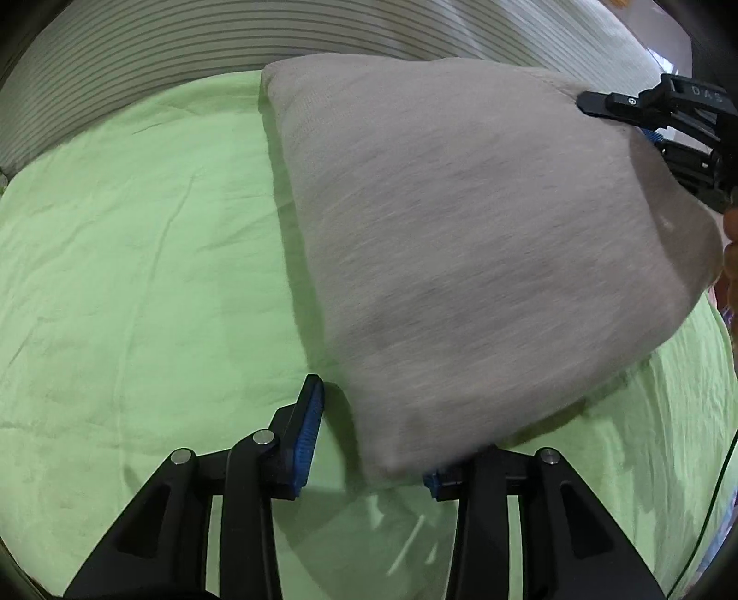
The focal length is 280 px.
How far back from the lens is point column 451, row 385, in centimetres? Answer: about 7.0 centimetres
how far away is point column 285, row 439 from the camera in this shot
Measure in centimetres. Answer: about 7.4 centimetres
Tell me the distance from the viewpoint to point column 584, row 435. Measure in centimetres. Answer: about 10.7 centimetres
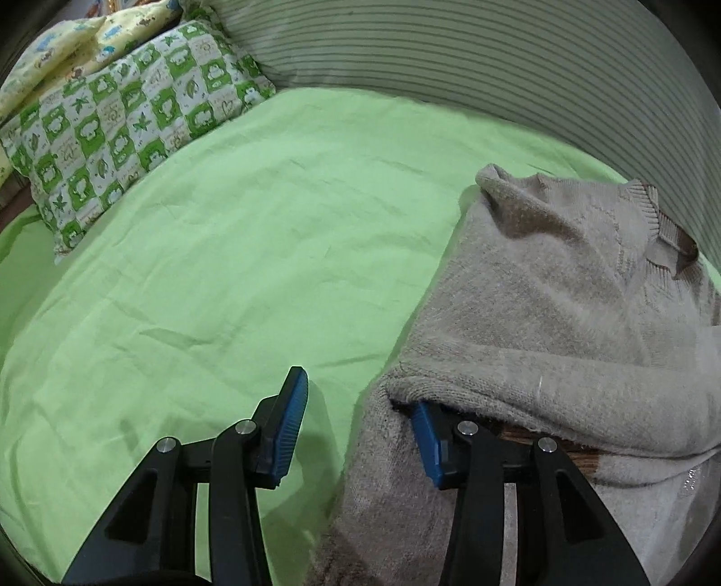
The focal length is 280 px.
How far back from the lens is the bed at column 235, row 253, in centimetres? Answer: about 15.4 centimetres
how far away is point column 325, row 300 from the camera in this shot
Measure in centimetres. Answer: about 13.8 centimetres
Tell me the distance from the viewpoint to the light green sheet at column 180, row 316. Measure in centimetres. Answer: about 13.6 centimetres
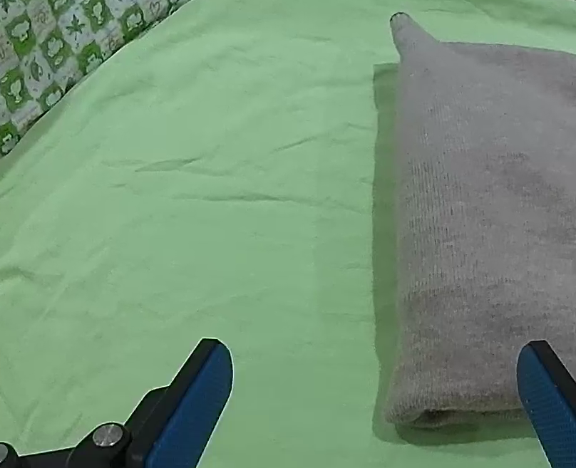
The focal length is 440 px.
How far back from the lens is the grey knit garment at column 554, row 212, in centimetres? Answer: about 19.0 centimetres
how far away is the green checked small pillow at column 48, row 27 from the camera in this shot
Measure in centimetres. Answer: about 42.4 centimetres
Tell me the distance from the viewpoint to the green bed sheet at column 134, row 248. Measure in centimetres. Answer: about 30.2 centimetres
